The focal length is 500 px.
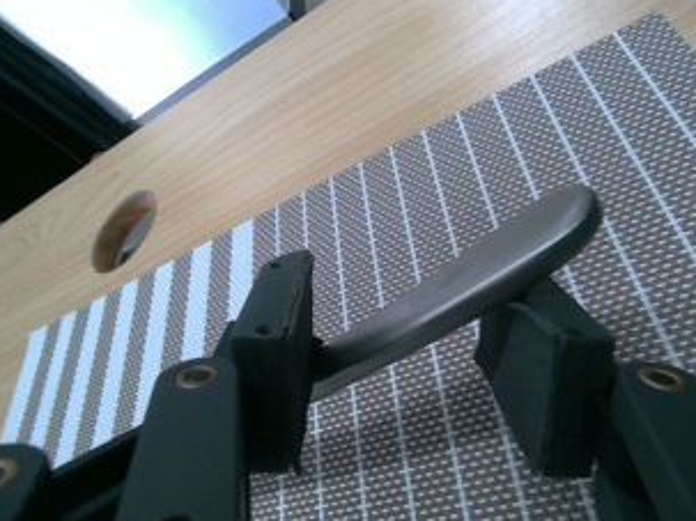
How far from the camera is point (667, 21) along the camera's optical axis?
13.5 cm

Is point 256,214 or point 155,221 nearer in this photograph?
point 256,214

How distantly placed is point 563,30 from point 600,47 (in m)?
0.016

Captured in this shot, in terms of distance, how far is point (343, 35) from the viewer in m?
0.225

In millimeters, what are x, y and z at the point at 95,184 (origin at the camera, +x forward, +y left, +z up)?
(301, 151, 45)

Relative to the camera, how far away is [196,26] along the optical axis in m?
1.582

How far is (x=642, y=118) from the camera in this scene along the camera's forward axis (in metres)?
0.126

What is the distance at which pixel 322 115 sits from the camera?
204 mm

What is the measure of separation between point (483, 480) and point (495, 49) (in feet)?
0.443

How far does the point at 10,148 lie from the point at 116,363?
4.231 feet

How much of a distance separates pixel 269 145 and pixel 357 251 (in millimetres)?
81

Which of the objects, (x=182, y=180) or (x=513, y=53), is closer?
(x=513, y=53)

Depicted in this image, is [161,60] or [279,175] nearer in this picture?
[279,175]

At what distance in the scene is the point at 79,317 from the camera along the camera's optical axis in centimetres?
23.5

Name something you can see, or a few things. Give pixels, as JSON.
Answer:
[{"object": "dark handle", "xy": [467, 292]}]

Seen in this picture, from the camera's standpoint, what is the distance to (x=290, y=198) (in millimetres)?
190

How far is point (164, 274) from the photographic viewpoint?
0.212 m

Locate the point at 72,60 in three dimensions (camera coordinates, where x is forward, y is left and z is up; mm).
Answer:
(1656, 909, 660)
